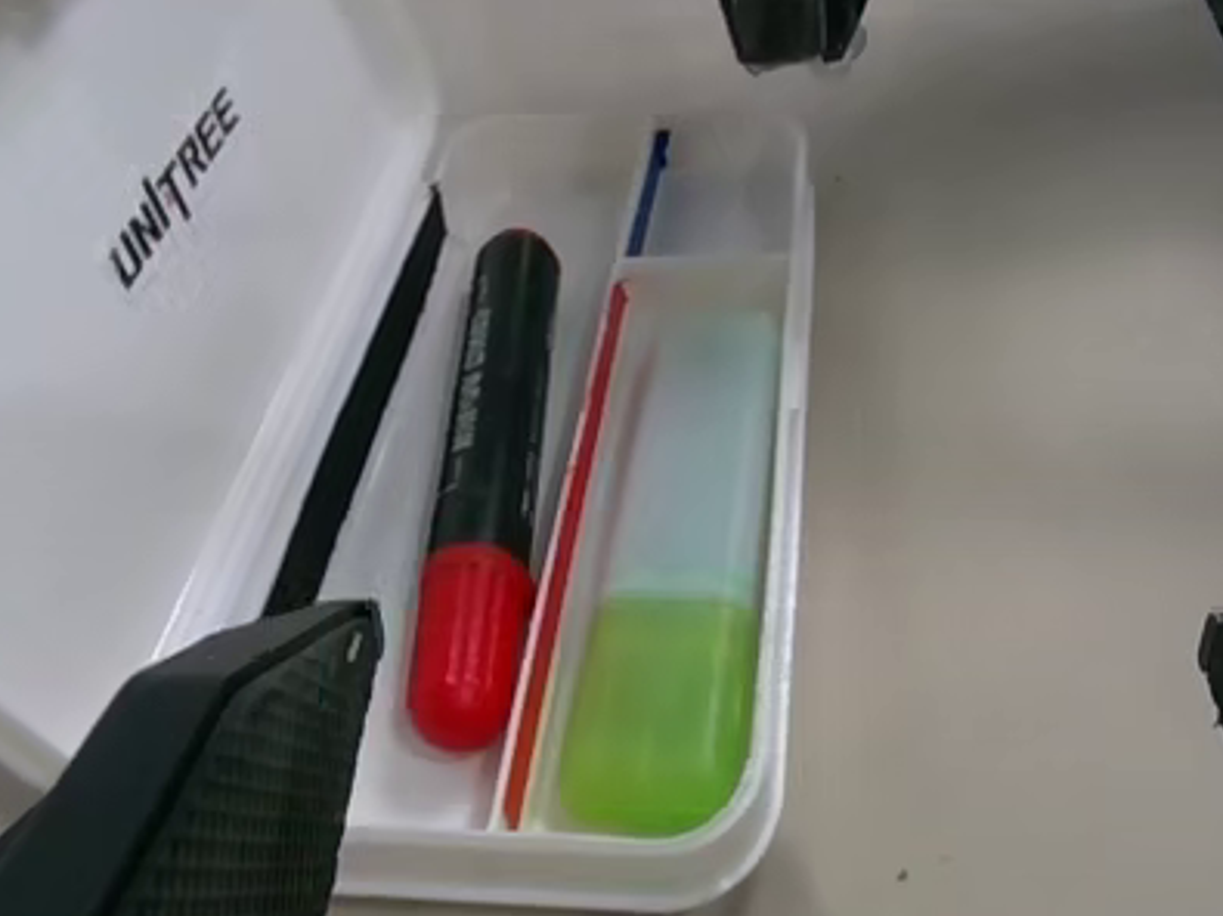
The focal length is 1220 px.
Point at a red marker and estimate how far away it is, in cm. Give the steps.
Location: (475, 487)
Edge pixels: (438, 486), (537, 497)
Apparent size = sqrt((537 - 438)^2 + (497 - 486)^2) = 100 px
Actual size: about 1.7 cm
Distance = focal length * actual size / apparent size = 1220 * 1.7 / 100 = 20.7 cm
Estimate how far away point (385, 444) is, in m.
0.235
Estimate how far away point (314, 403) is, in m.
0.218
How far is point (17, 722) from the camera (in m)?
0.149
